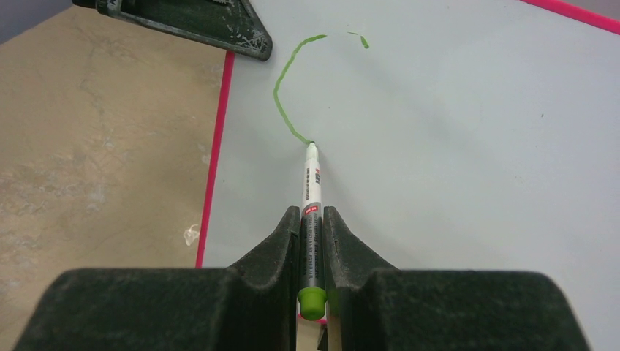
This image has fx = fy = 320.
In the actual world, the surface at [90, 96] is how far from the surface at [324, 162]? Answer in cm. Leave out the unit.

32.7

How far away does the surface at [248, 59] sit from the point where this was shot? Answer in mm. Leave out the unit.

199

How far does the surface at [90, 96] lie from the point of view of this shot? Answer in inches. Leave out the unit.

14.9

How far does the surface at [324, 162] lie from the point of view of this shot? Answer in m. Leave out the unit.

0.228

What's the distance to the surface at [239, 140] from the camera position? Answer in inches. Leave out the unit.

8.8

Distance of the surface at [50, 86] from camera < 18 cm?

nope

